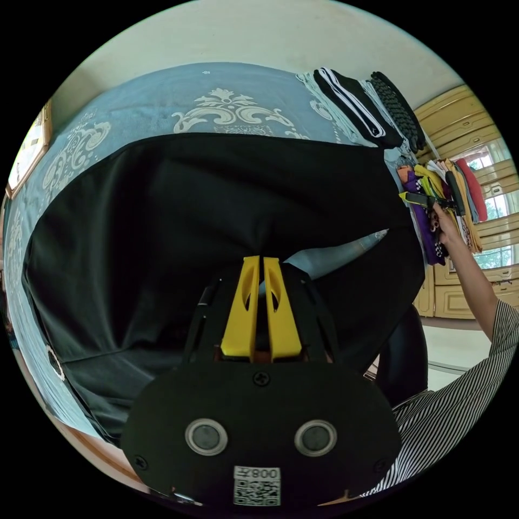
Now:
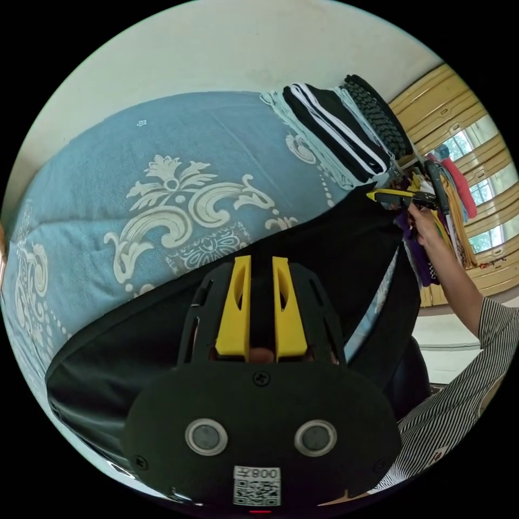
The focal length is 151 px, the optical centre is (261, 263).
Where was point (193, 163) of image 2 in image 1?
[242, 95]
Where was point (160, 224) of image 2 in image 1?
[215, 113]
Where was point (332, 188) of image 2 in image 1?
[342, 137]
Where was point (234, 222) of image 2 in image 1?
[264, 125]
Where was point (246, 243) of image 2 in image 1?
[269, 135]
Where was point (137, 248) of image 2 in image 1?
[195, 120]
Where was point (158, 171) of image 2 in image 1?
[218, 94]
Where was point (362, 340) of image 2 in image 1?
[362, 250]
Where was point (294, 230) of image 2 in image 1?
[305, 141]
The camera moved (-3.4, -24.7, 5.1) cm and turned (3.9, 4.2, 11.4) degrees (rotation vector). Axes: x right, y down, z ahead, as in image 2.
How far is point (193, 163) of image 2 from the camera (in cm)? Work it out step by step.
Same point in image 1: (242, 95)
Lens distortion: too large to triangulate
Estimated depth ~ 24.2 cm
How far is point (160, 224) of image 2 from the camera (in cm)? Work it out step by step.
Same point in image 1: (215, 113)
Lens distortion: too large to triangulate
Estimated depth ~ 20.6 cm
